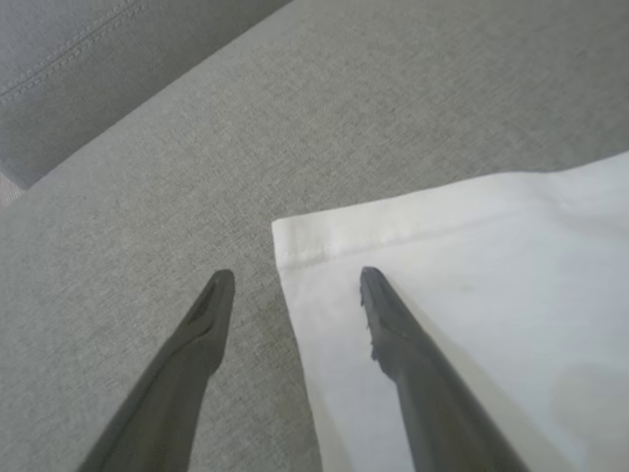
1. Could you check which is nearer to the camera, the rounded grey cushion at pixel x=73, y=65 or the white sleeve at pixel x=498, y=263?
The white sleeve.
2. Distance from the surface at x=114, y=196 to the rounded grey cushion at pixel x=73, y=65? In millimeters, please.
184 mm.
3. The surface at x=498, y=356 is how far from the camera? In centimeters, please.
10.0 cm.
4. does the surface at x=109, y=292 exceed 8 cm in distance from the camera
Yes.
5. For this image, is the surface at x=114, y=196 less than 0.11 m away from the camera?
No.
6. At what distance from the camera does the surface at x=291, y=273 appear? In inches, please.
4.6 in.
